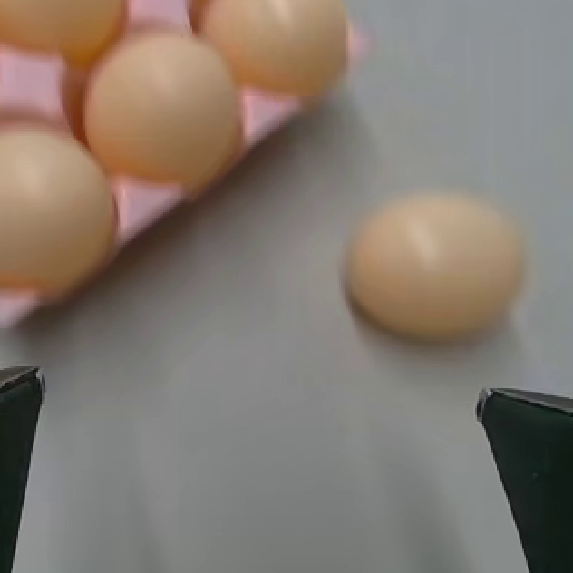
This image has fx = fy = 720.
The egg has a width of 5 centimeters.
